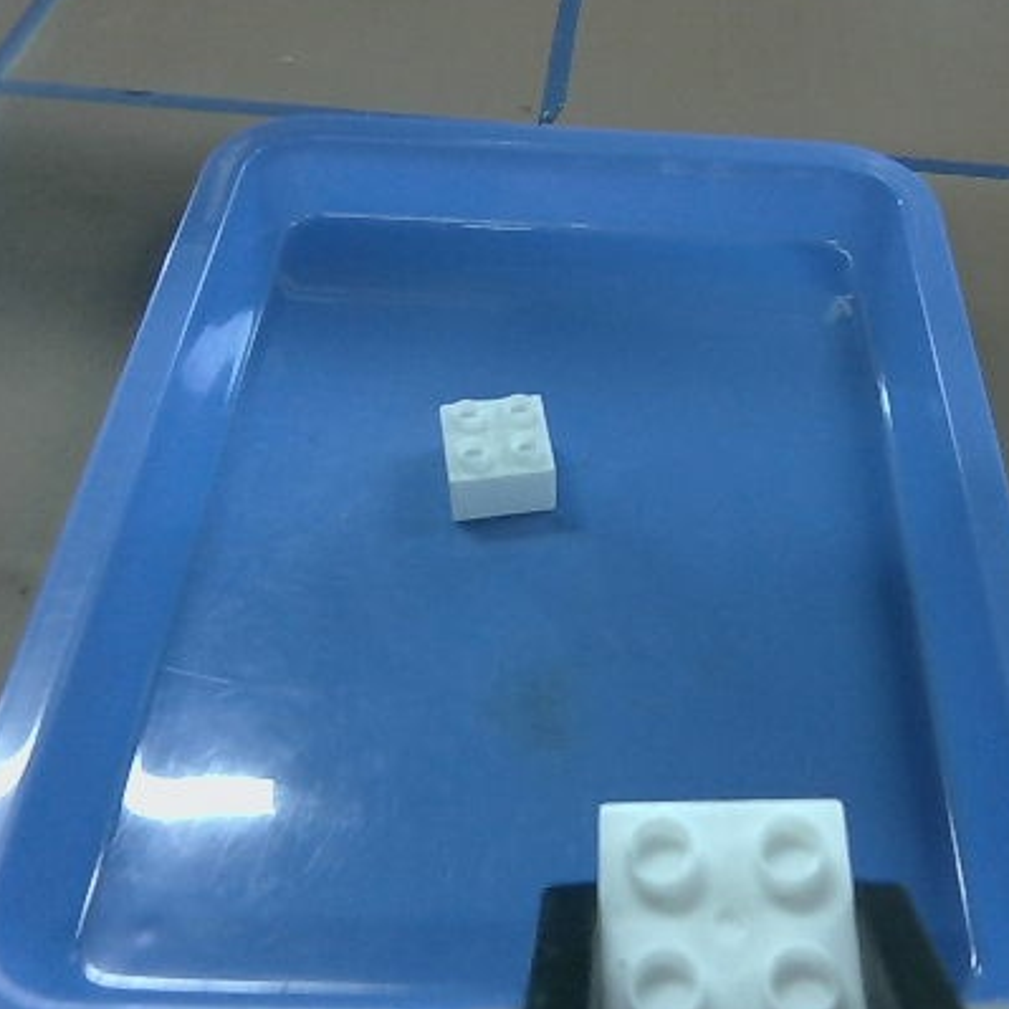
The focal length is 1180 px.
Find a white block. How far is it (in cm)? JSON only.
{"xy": [729, 974], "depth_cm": 14.2}
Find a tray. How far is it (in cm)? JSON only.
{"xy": [314, 721], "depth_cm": 31.9}
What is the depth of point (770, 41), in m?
0.56
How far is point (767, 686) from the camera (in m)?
0.34
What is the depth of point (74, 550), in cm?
31.6
